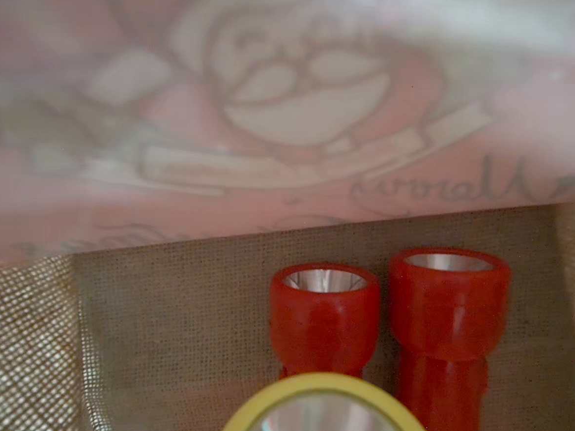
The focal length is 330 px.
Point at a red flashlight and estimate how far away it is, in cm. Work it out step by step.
Pixel: (323, 297)
Endpoints: (270, 320), (378, 320)
Apparent span = 378 − 270 = 108 px
Actual span ≈ 4.3 cm
Depth = focal length × actual span / apparent span = 330 × 4.3 / 108 = 13.1 cm
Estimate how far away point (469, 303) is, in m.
0.12
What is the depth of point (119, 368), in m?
0.17
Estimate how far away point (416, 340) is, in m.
0.13
